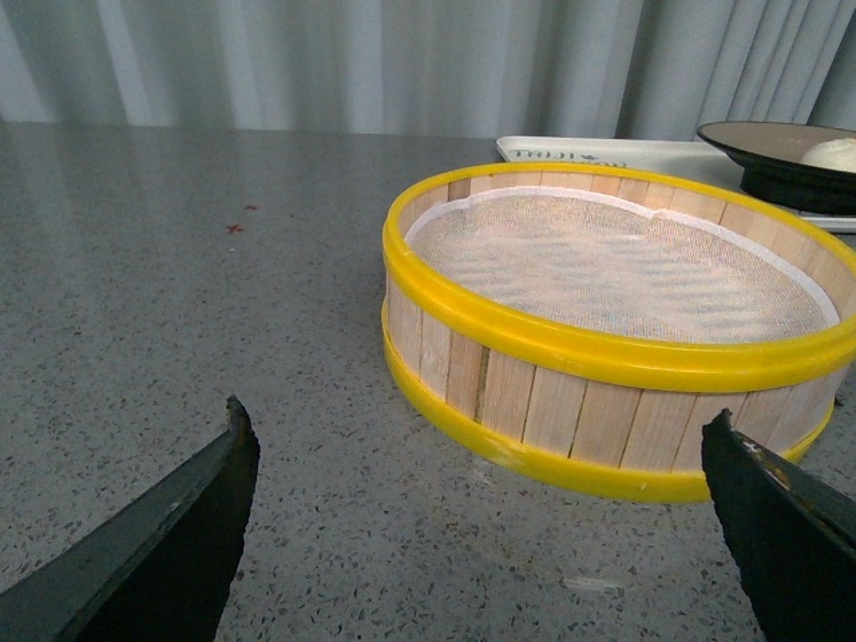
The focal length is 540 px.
Figure out whether the yellow-rimmed wooden steamer basket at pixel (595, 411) lies left or right of the hand. Use a full sentence. -> With respect to the fingers, the yellow-rimmed wooden steamer basket is located on the right.
Question for the scene: gripper goes 8.3 centimeters ahead in its facing direction — is the yellow-rimmed wooden steamer basket still beyond it? True or false? -> False
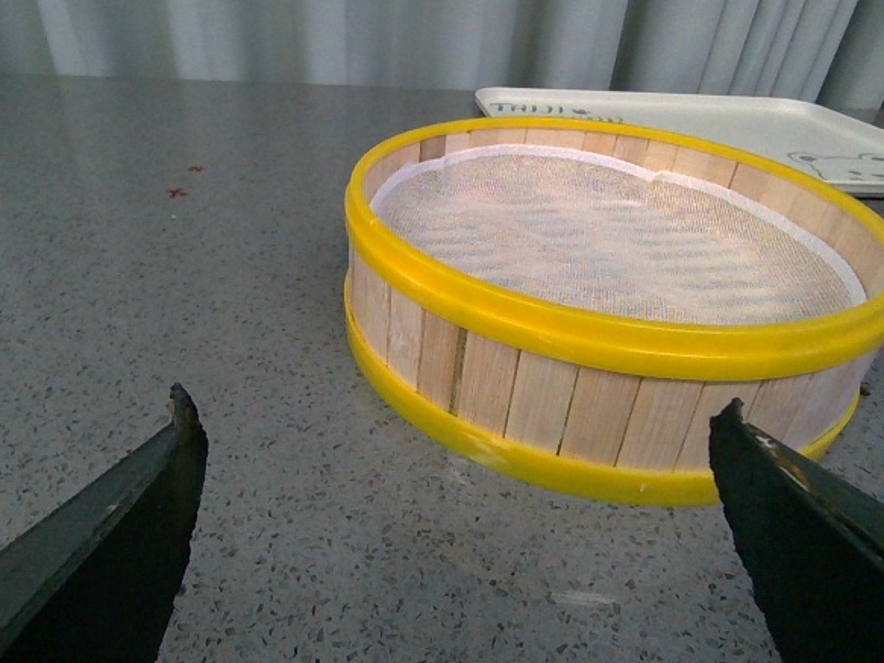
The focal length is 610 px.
Figure out whether the yellow-rimmed wooden steamer basket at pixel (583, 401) lies left or right of the hand. Use a full sentence. -> With respect to the fingers, the yellow-rimmed wooden steamer basket is located on the right.
Question for the scene: gripper goes 9 centimeters ahead in its facing direction — is the yellow-rimmed wooden steamer basket still beyond it? True or false? -> False
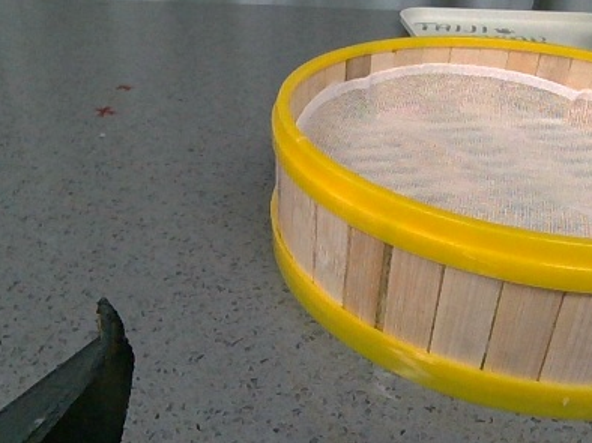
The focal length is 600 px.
Figure out whether the yellow-rimmed wooden steamer basket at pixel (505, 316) lies left or right of the hand. Use a full sentence. -> With respect to the fingers, the yellow-rimmed wooden steamer basket is located on the right.
Question for the scene: gripper goes 3.4 centimeters ahead in its facing direction — is the yellow-rimmed wooden steamer basket still beyond it? True or false? -> True
